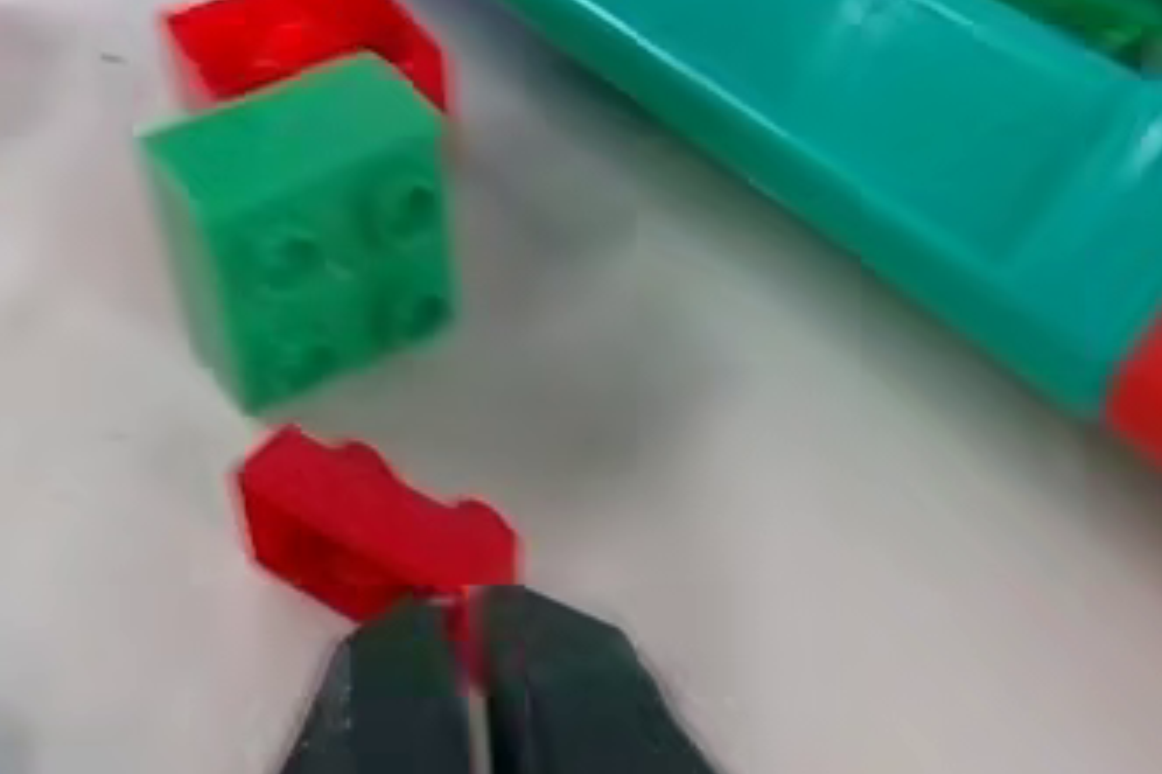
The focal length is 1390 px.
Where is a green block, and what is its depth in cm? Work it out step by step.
Pixel: (299, 194)
Opposite edges: (265, 92), (369, 363)
Apparent size = √((369 − 265)² + (363 − 92)²) = 290 px
True size ≈ 3.5 cm
Depth = focal length × true size / apparent size = 1390 × 3.5 / 290 = 16.8 cm
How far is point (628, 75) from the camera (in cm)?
16.8
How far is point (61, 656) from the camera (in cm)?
15.1
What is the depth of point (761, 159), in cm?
15.3
